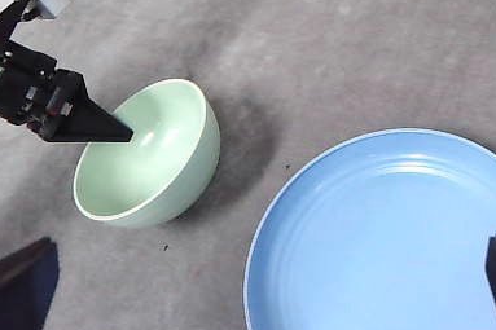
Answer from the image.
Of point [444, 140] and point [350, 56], point [444, 140] is higher.
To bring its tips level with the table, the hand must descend 27 centimetres.
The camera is 37 centimetres above the table.
